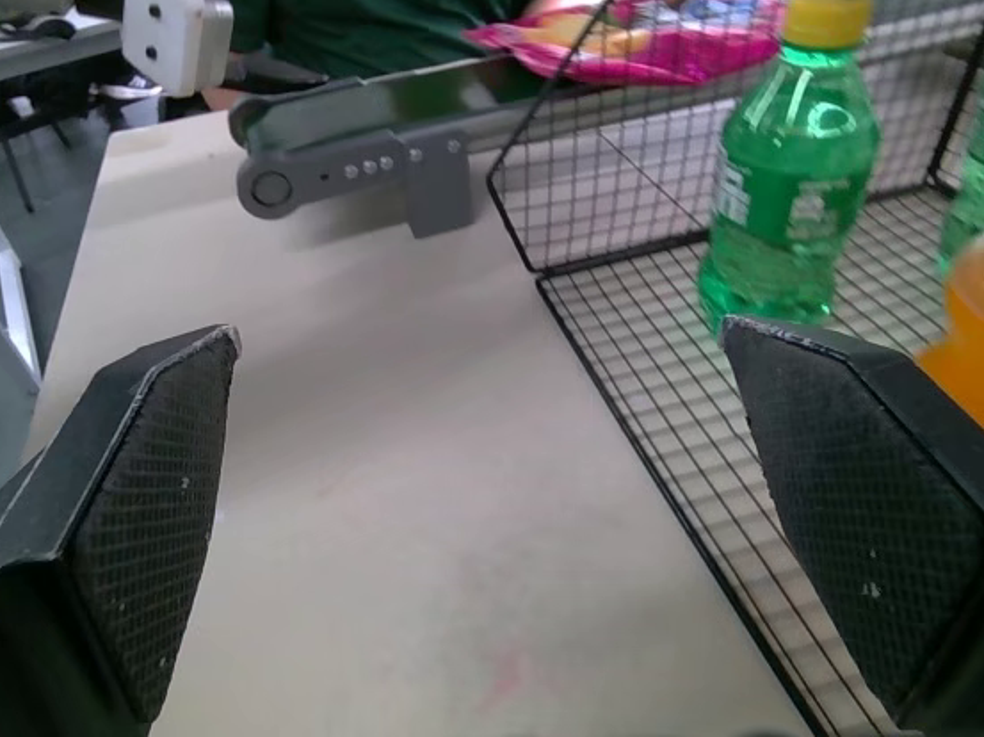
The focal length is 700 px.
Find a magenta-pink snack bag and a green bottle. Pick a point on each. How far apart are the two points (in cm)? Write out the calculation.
Magenta-pink snack bag: at (687, 52), depth ≈ 43.4 cm
Green bottle: at (803, 132), depth ≈ 27.2 cm
Difference in the image plane ≈ 9.3 cm
Depth difference = 43.4 − 27.2 = 16.2 cm
Straight-line distance = √(difference in the image plane² + depth difference²) = √(9.3² + 16.2²) = 18.7 cm
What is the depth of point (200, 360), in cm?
8.7
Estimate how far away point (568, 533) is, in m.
0.27
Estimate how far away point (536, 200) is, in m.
0.47
